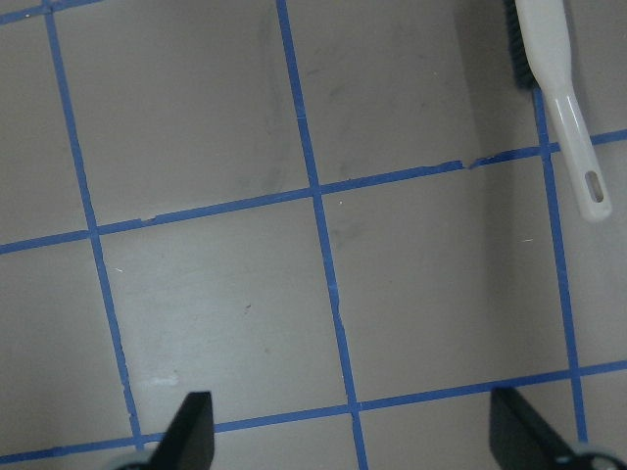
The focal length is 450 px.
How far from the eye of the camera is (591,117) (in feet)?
1.50

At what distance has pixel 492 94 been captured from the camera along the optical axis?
46.1cm

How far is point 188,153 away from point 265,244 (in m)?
0.13

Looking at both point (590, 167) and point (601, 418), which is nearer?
point (590, 167)

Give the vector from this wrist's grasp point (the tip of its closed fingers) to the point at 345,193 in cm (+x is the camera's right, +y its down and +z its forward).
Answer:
(1.6, -10.1, 31.6)

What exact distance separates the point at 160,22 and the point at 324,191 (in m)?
0.24

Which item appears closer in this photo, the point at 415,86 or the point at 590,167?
the point at 590,167

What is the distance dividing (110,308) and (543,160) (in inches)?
19.18

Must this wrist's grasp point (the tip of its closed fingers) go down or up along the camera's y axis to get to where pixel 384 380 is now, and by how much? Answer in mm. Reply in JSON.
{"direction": "down", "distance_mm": 101}

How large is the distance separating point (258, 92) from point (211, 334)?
0.26 m

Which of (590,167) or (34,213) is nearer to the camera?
(590,167)

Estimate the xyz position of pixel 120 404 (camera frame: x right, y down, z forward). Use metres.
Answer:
(-0.224, 0.194, 0.506)

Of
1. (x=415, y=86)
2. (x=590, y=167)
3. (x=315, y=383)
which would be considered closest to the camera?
(x=590, y=167)

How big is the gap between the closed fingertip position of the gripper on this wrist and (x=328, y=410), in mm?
364

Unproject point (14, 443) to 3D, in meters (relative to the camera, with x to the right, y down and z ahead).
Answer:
(-0.351, 0.243, 0.516)

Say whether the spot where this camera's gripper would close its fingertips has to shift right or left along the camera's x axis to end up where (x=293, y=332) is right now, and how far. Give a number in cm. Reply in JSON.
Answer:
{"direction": "left", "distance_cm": 3.9}

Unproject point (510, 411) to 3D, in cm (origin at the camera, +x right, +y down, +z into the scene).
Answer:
(5.5, 5.2, 13.0)

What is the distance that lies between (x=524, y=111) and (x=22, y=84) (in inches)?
20.70

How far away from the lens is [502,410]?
0.448 feet

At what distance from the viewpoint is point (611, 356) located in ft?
1.57

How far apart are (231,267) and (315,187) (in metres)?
0.12

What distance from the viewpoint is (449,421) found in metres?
0.49

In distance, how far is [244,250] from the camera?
0.48m

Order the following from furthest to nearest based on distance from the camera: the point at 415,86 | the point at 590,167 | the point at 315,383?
the point at 315,383 > the point at 415,86 > the point at 590,167

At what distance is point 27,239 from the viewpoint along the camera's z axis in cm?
49.3

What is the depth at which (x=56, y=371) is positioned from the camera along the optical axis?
1.658ft

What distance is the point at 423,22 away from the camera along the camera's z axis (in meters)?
0.46
